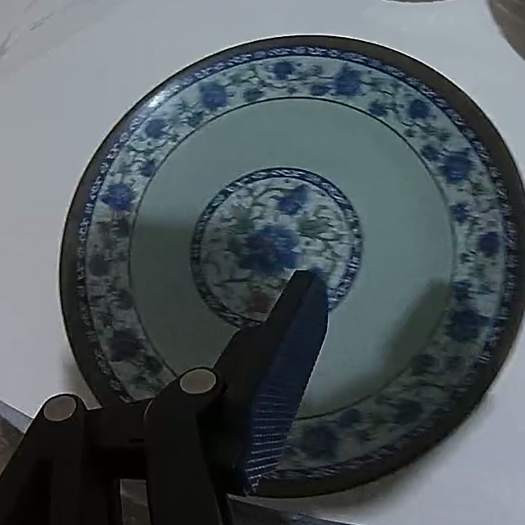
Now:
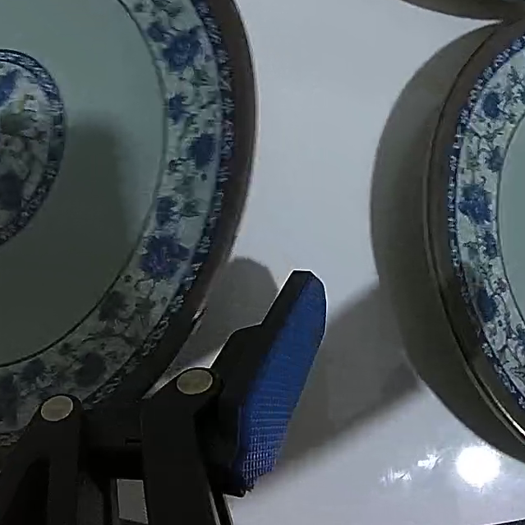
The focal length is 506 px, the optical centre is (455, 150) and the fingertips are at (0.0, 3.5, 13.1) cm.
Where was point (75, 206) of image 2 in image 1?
[380, 291]
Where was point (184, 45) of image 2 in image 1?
[458, 163]
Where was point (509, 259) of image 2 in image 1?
out of view
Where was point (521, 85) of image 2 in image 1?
out of view
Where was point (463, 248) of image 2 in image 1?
out of view
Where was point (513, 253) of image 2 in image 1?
out of view
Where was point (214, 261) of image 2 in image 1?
[514, 325]
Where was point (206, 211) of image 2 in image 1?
[500, 289]
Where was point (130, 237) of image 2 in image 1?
[433, 312]
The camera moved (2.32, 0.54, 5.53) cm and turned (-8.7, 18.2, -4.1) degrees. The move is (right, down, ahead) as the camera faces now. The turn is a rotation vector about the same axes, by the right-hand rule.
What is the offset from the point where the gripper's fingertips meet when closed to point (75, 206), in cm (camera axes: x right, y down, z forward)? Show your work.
Same point in image 1: (380, 291)
Lens distortion: too large to triangulate
Estimated depth ≈ 11.7 cm
Right of the camera ≈ -11.1 cm
Down from the camera ≈ 1.6 cm
From the fingertips = (right, down, depth) - fingertips = (-11.1, 1.6, 11.7) - (0.0, 3.5, 13.1) = (-11.1, -1.9, -1.4) cm
Is that point where the fingertips would close? no
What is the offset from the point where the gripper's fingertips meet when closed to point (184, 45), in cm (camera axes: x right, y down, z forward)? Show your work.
Same point in image 1: (458, 163)
Lens distortion: too large to triangulate
Estimated depth ≈ 14.3 cm
Right of the camera ≈ -8.7 cm
Down from the camera ≈ -3.4 cm
From the fingertips = (right, down, depth) - fingertips = (-8.7, -3.4, 14.3) - (0.0, 3.5, 13.1) = (-8.7, -6.9, 1.2) cm
Is that point where the fingertips would close? no
